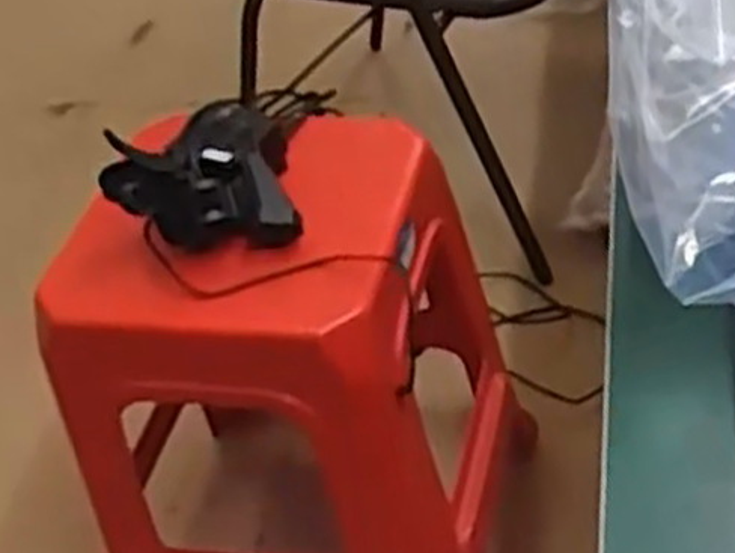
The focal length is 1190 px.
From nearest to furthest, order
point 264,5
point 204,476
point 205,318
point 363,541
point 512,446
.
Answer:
point 205,318
point 363,541
point 512,446
point 204,476
point 264,5

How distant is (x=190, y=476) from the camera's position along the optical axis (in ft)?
5.08

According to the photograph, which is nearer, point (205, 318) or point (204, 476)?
point (205, 318)

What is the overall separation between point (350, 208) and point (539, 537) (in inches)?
17.19

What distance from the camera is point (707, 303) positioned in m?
0.48

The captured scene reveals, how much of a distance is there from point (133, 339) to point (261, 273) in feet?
0.38

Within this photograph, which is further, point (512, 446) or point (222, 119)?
point (512, 446)

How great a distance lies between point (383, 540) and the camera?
1.10 metres

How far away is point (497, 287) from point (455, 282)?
0.55 m

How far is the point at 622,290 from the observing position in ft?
1.64

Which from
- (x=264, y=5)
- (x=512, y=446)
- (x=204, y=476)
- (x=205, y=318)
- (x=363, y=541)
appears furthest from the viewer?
(x=264, y=5)

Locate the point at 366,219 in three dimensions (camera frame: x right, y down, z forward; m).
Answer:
(0.000, -0.055, 1.176)

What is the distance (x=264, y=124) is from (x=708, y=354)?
696mm

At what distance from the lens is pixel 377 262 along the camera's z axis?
3.180 ft

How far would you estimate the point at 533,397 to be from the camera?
4.673 feet

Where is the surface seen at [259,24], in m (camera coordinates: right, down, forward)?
(-0.152, -0.362, 1.786)

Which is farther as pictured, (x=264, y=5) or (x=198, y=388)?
(x=264, y=5)

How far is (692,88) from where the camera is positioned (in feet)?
1.63

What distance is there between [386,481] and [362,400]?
0.322 ft

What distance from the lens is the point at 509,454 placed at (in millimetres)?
1408

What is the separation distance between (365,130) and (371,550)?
0.40m

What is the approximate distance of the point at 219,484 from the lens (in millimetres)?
1540

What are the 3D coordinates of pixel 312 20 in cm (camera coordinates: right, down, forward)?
(-7.4, -35.7, 172.2)
